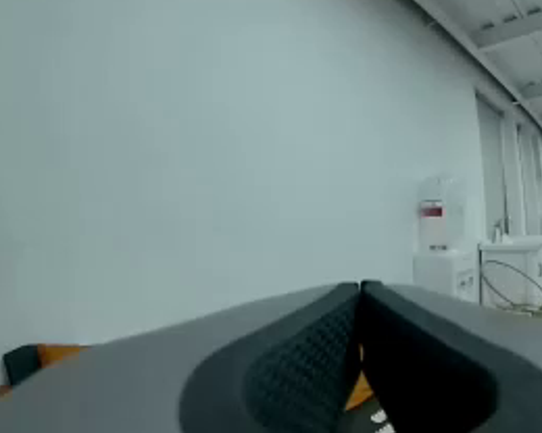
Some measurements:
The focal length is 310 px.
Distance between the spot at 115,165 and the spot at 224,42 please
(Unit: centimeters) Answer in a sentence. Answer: Between the spot at 115,165 and the spot at 224,42, the distance is 62.5cm.
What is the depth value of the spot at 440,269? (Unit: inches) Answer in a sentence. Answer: The spot at 440,269 appears at a camera distance of 66.8in.
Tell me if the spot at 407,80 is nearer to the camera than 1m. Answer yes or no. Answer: no
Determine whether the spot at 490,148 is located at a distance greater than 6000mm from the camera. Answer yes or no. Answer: no
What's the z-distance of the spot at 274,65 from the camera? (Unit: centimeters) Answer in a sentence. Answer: Relative to the camera, the spot at 274,65 sits at a depth of 128.1cm.
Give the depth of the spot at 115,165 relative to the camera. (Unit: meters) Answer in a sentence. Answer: The range from the camera to the spot at 115,165 is 0.977m.
